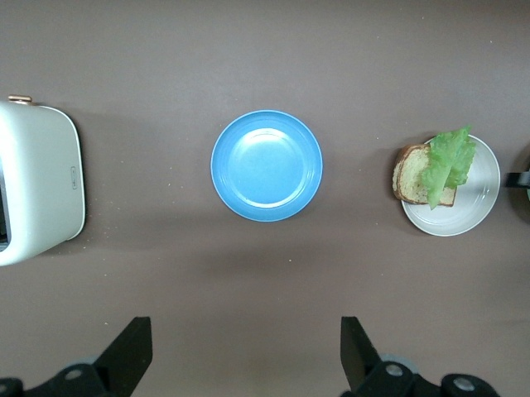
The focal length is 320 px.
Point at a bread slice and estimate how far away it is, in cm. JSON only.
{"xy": [409, 189], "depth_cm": 57.3}
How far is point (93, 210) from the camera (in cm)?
58.3
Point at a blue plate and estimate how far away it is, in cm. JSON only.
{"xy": [266, 156], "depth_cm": 58.4}
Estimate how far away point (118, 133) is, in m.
0.563
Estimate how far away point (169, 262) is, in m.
0.612
